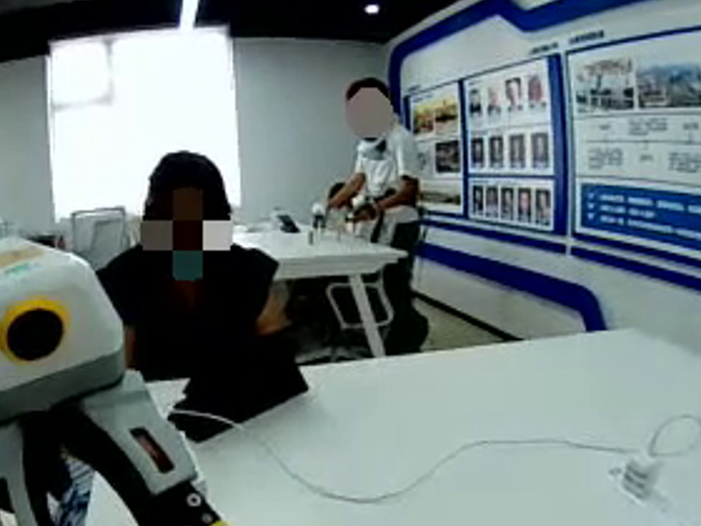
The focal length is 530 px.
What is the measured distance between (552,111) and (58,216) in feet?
12.995

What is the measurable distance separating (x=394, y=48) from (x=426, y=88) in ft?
2.461

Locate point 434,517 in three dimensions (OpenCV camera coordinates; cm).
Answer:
(9.2, 24.1, 47.2)

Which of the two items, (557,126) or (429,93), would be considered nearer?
(557,126)

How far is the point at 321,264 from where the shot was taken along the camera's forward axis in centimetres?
231.3

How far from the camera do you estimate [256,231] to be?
3.479 metres

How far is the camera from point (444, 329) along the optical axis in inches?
156.16

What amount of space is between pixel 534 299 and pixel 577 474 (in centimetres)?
291.8

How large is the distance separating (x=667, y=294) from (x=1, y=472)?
2.714 meters

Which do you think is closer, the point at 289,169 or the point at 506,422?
the point at 506,422

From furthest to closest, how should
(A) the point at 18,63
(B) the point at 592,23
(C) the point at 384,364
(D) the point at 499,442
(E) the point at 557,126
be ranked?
1. (A) the point at 18,63
2. (E) the point at 557,126
3. (B) the point at 592,23
4. (C) the point at 384,364
5. (D) the point at 499,442

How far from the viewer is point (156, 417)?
0.651ft

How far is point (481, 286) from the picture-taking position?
388.0 cm

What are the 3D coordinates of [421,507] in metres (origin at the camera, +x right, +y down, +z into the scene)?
(0.081, 0.239, 0.490)

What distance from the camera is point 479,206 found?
3.846m

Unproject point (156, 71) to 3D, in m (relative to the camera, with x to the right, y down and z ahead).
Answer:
(-1.633, -1.782, 4.327)

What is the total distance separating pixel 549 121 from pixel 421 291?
7.155ft

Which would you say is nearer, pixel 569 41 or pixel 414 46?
pixel 569 41

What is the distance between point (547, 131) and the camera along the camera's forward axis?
303.4 centimetres

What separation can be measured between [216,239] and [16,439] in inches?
32.80

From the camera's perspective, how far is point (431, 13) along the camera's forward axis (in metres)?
4.099

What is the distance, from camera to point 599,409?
723mm

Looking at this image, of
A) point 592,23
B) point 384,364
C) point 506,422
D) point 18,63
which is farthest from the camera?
point 18,63
